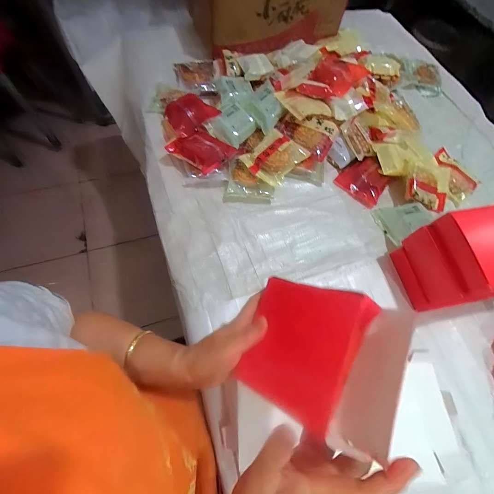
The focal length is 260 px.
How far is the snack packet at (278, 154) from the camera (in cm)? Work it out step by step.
Edges: (256, 176), (292, 140)
Real span ≈ 12.2 cm
Span in the image = √((292 − 256)² + (176 − 140)²) = 51 px
Distance = focal length × real span / span in the image = 260 × 12.2 / 51 = 62.2 cm
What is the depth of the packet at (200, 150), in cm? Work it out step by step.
Edges: (164, 147), (237, 151)
Real span ≈ 16.9 cm
Span in the image = √((237 − 164)² + (151 − 147)²) = 73 px
Distance = focal length × real span / span in the image = 260 × 16.9 / 73 = 60.2 cm
